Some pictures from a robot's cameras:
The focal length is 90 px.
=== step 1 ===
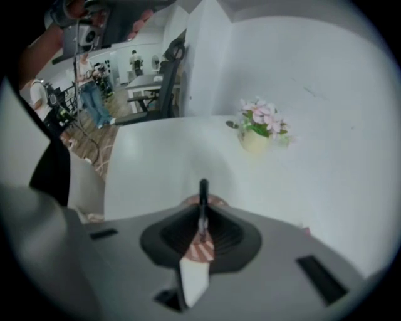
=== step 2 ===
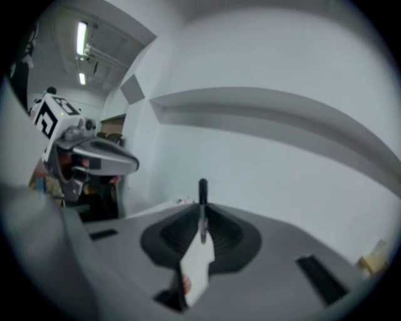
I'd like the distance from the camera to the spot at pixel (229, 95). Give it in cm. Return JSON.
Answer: {"result_cm": 37.4}
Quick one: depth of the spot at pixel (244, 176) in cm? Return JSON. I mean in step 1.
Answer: {"result_cm": 27.1}
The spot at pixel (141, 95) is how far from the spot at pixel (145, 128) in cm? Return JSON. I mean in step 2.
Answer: {"result_cm": 25.5}
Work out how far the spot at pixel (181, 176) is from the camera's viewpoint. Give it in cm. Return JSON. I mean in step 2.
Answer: {"result_cm": 62.6}
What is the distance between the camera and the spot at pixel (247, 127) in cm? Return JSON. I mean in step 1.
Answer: {"result_cm": 27.6}
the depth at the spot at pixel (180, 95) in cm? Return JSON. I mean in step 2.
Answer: {"result_cm": 46.7}
